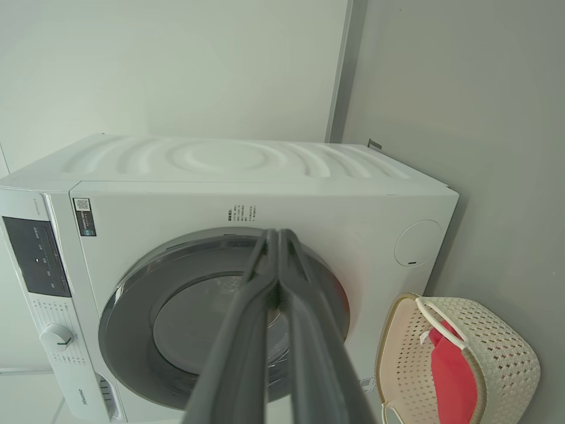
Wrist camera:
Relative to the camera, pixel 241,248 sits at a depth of 37 centimeters.
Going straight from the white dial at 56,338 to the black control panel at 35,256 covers 15 centimeters.
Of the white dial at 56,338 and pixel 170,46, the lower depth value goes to the white dial at 56,338.
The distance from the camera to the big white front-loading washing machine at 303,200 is 38 centimeters.
